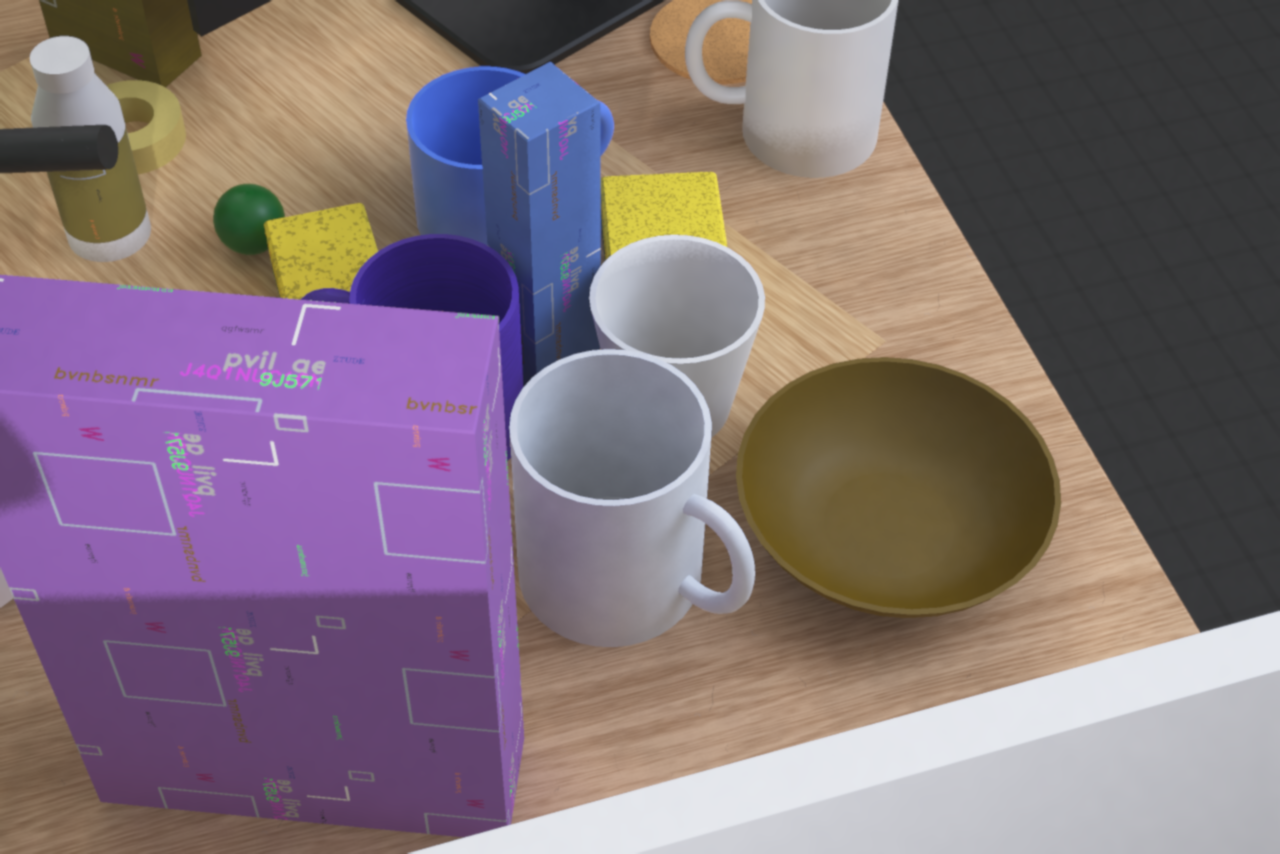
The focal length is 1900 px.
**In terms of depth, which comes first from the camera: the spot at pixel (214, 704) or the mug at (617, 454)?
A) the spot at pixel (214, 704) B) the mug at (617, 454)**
A) the spot at pixel (214, 704)

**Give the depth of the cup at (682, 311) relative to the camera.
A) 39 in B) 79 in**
A) 39 in

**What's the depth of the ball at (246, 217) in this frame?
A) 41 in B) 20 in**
A) 41 in

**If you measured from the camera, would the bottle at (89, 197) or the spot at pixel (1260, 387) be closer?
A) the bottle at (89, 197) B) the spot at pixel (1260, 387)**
A) the bottle at (89, 197)

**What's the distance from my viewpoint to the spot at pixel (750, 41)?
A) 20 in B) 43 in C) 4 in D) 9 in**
B) 43 in

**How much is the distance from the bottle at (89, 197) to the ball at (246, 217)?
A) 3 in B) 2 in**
A) 3 in

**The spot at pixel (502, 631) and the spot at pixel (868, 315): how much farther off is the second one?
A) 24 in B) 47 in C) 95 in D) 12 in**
D) 12 in

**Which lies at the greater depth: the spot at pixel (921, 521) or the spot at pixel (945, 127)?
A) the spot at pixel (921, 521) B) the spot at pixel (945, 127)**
B) the spot at pixel (945, 127)

